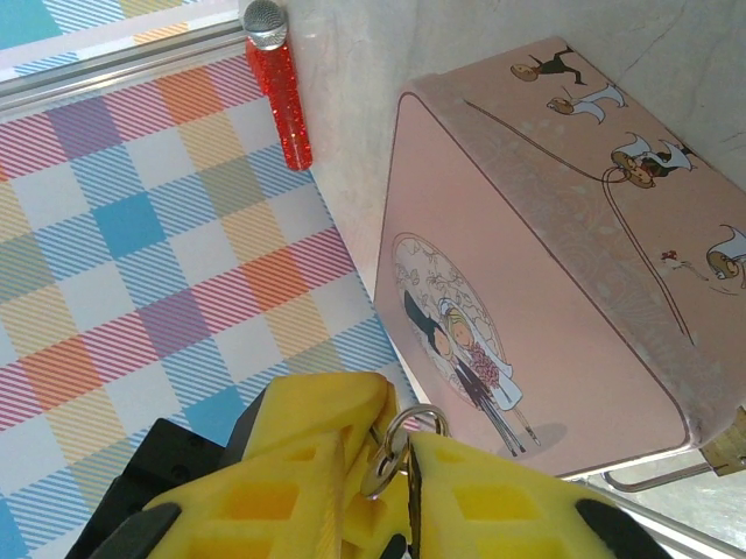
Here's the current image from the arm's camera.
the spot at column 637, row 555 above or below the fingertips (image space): below
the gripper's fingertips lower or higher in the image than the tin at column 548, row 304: lower
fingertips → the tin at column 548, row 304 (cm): 10.9
